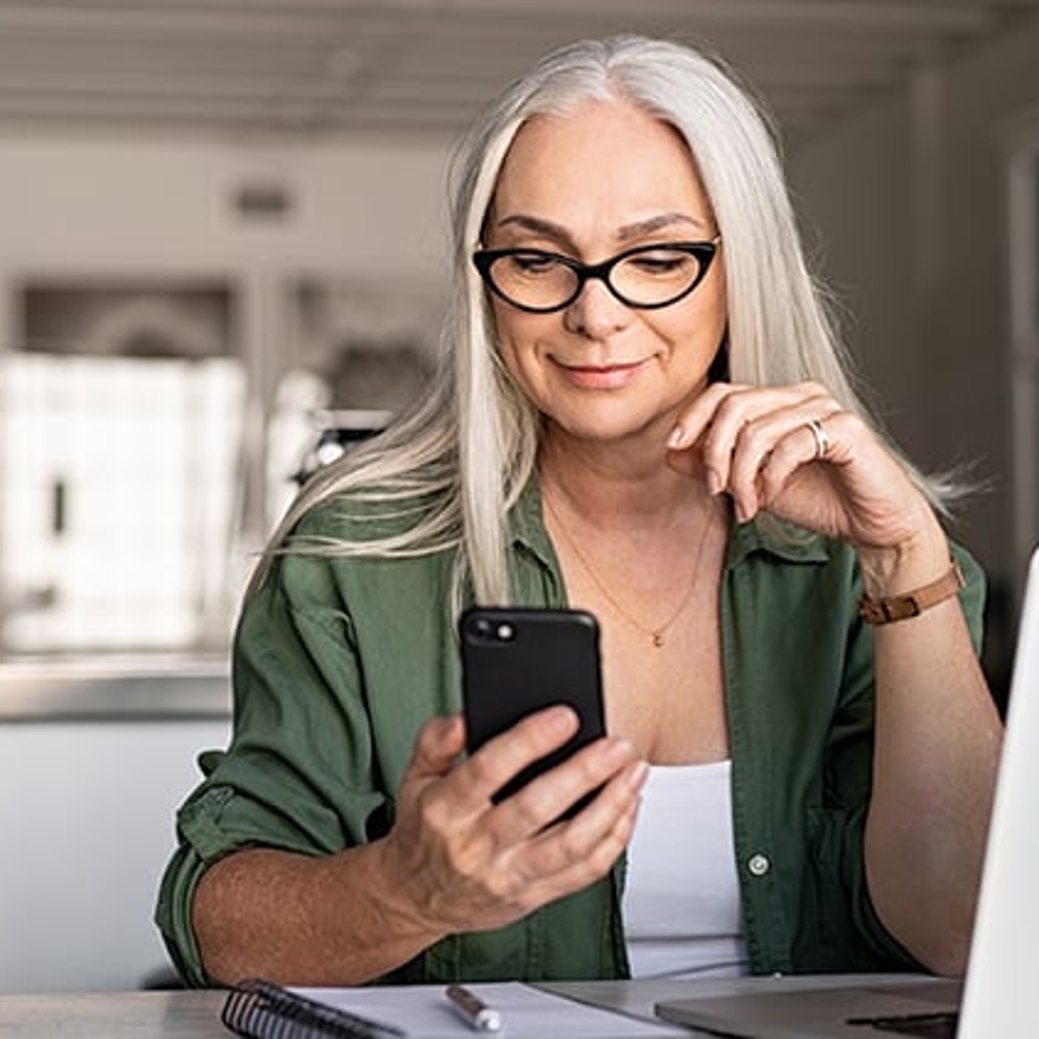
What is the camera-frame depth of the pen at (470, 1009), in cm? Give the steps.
Opposite edges: (446, 988), (500, 1030)
True span across the line of sight ≈ 3.6 cm
Span in the image = sqrt((500 - 446)^2 + (1030 - 988)^2) = 68 px
Focal length ≈ 2550 px
Depth = focal length * true span / span in the image = 2550 * 3.6 / 68 = 135.0 cm
